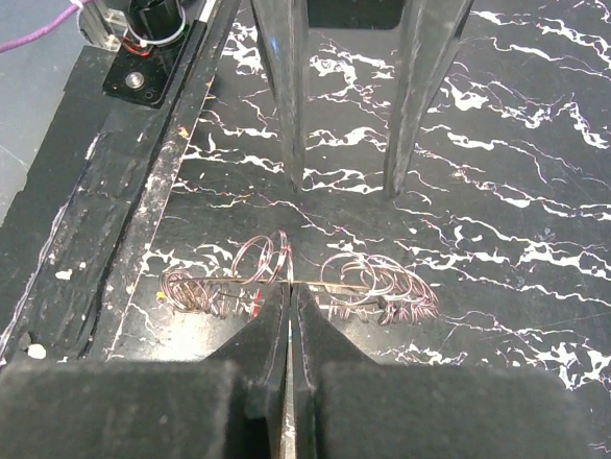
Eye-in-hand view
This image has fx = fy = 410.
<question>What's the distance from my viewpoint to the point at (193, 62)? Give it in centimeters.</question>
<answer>48.0 cm</answer>
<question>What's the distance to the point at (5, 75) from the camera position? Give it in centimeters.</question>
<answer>45.9 cm</answer>
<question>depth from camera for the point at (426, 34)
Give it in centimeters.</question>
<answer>12.0 cm</answer>
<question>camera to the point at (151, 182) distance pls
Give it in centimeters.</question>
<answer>43.8 cm</answer>
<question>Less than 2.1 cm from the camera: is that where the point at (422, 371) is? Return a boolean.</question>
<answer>false</answer>
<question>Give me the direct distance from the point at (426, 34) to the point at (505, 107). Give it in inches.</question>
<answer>16.3 in</answer>
